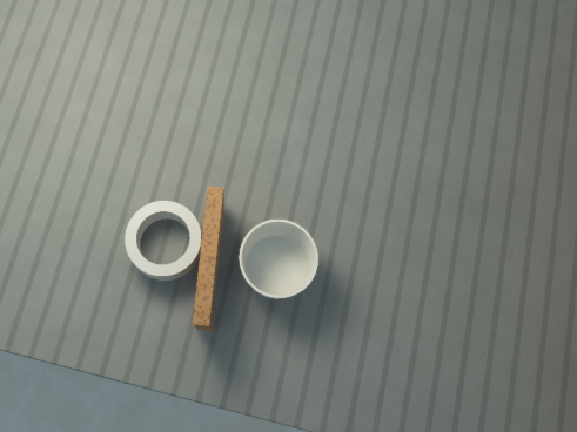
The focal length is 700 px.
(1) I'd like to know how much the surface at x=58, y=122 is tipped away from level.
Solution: 0 deg
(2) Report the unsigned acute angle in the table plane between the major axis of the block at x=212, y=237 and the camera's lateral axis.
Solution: 86 deg
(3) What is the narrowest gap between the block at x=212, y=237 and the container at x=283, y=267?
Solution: 30 millimetres
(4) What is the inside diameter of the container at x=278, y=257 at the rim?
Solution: 100 millimetres
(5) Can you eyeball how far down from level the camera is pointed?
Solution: 77 deg
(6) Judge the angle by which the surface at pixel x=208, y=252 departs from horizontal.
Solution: 0 deg
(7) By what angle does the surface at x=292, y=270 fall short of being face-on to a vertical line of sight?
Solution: 0 deg
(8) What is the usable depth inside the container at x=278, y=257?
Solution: 71 millimetres
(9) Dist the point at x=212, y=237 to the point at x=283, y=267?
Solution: 144 millimetres
